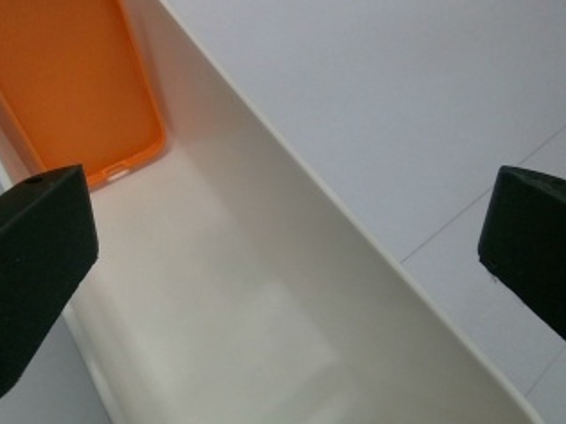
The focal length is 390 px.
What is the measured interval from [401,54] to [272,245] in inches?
9.07

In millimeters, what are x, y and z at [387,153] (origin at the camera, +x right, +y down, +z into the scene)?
(74, -42, 283)

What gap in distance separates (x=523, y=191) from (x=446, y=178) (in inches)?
8.41

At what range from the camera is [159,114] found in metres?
0.234

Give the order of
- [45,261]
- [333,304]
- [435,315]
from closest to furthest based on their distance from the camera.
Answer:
[45,261], [435,315], [333,304]

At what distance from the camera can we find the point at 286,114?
28.6cm

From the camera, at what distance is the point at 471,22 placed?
386 millimetres

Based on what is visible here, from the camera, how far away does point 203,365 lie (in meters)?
0.191

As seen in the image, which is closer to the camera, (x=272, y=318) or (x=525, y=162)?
(x=272, y=318)

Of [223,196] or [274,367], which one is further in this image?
[223,196]

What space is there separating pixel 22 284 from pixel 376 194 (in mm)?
227

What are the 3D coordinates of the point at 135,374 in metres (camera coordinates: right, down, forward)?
(-0.071, 0.078, 0.184)

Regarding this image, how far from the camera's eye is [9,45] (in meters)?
0.176

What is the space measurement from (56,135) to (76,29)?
0.185 feet

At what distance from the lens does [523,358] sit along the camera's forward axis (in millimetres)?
223

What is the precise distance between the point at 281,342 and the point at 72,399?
102 mm

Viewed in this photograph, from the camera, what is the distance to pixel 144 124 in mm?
234

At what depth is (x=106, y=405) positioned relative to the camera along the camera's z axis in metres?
0.096

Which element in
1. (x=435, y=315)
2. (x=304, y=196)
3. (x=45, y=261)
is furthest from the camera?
(x=304, y=196)

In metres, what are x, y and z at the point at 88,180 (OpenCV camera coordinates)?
(-0.116, -0.019, 0.226)

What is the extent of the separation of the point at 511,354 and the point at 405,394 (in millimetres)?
97

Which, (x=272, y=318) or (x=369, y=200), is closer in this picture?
(x=272, y=318)

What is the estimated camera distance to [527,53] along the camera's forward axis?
373 mm
